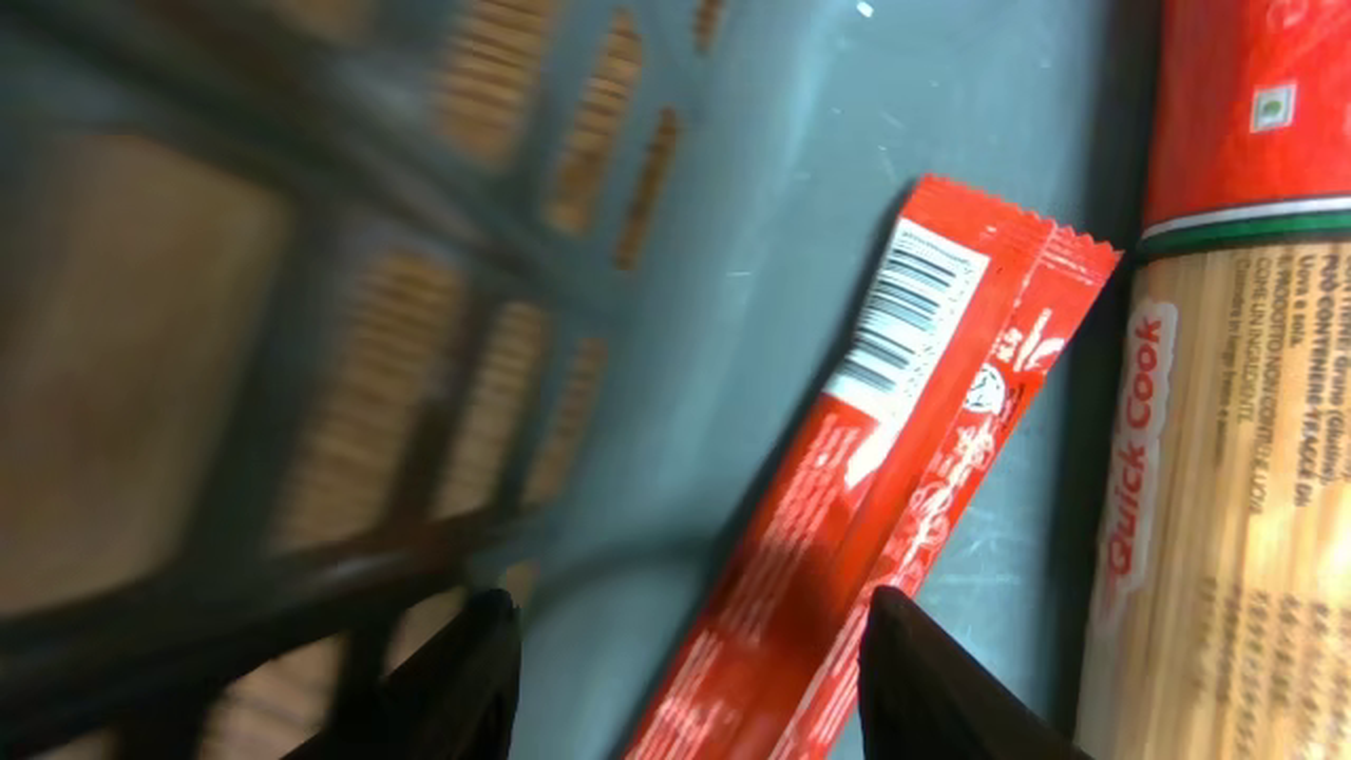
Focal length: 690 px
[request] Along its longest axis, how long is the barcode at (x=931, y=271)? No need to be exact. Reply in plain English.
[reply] A ruler laid along the barcode at (x=931, y=271) would read about 3 centimeters.
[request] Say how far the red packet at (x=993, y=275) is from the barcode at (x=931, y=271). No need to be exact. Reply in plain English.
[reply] The red packet at (x=993, y=275) and the barcode at (x=931, y=271) are 1 centimeter apart.
